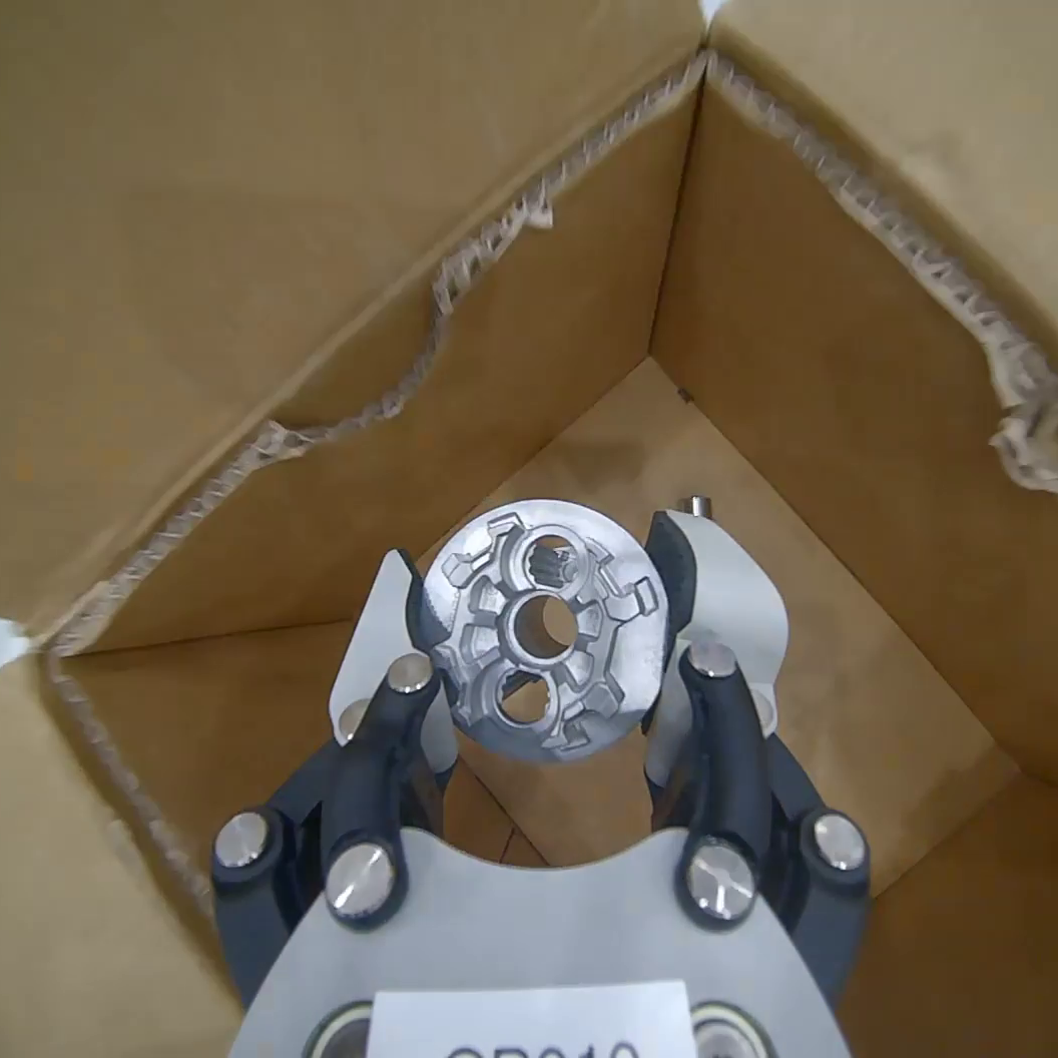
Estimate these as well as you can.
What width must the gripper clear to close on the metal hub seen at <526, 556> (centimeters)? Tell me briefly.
The metal hub seen at <526, 556> measures 5 cm across.
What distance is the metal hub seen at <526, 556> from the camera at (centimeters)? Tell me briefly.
From the lens, the metal hub seen at <526, 556> is about 11 cm away.
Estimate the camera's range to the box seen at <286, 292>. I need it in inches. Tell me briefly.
The box seen at <286, 292> appears at a camera distance of 4 in.
